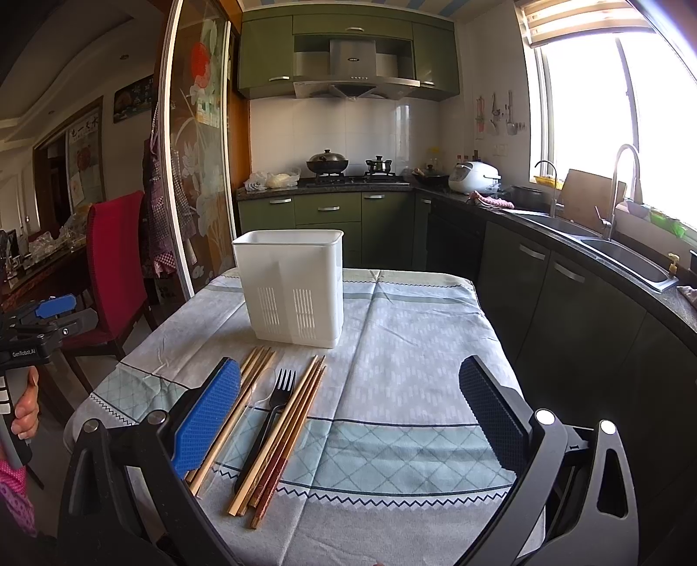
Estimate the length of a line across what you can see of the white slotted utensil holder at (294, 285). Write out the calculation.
Actual size ≈ 16.6 cm
Opposite edges: (288, 229), (288, 343)
Apparent size = 343 - 229 = 114 px
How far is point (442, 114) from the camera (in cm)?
199.7
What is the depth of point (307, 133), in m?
2.017
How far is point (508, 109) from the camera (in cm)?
125.7
